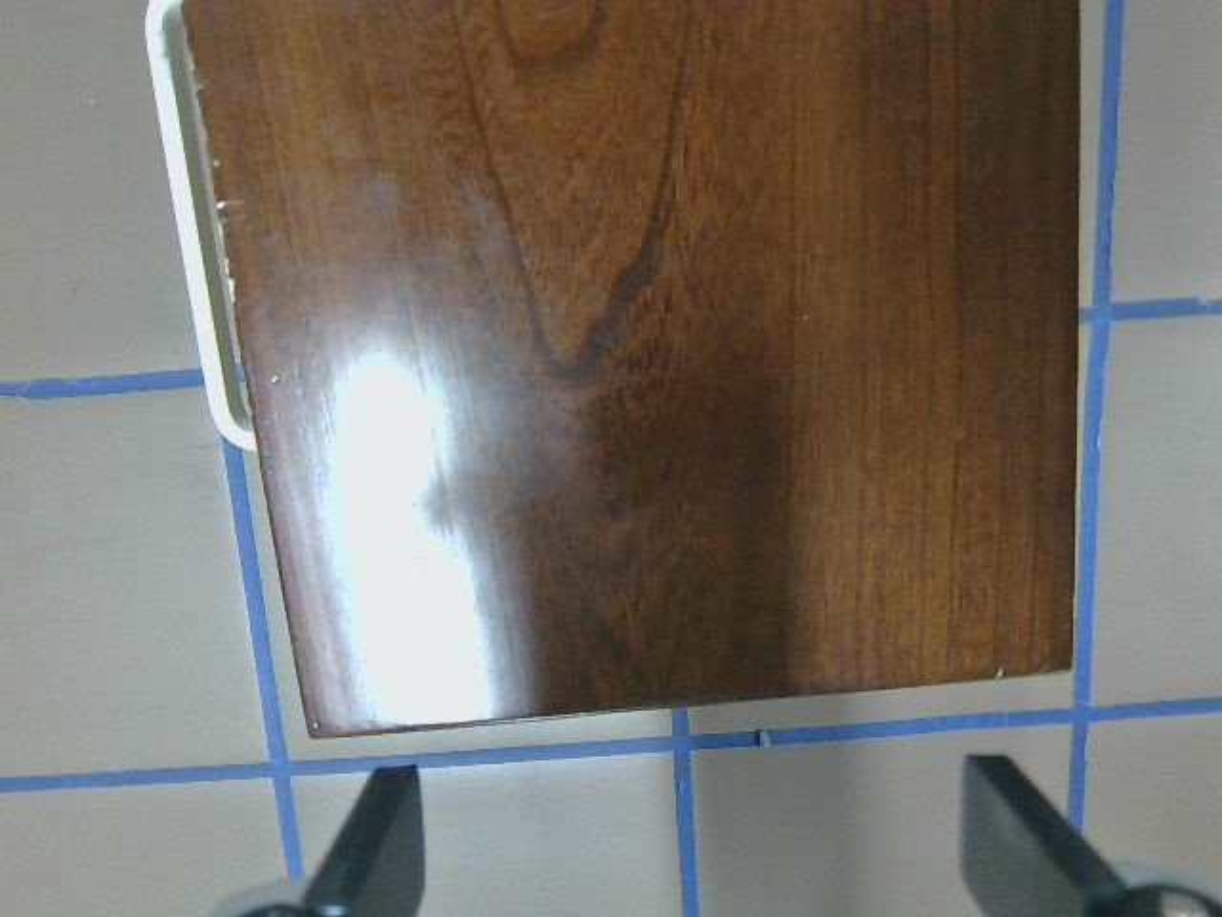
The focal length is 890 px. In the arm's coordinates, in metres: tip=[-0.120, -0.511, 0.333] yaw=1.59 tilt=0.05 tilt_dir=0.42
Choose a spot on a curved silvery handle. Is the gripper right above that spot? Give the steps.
Curved silvery handle: at (180, 115)
Where the gripper would land: (649, 574)
Error right in the image ≈ -0.162 m
Error up in the image ≈ 0.158 m
Image right, in the arm's axes = (cos(yaw), sin(yaw)) = (cos(1.59), sin(1.59)) = (-0.019, 1.000)
Image up, in the arm's axes = (-sin(yaw), cos(yaw)) = (-1.000, -0.019)
Move = error right × image right + error up × image up = -0.162 × (-0.019, 1.000) + 0.158 × (-1.000, -0.019) = (-0.155, -0.165) m
Target = tip + move = (-0.120, -0.511) + (-0.155, -0.165) = (-0.275, -0.676) m
Length of the move = √((-0.155)² + (-0.165)²) = 0.226 m
Lined up (within 0.02 m)? 0.226 ≥ 0.02, so no
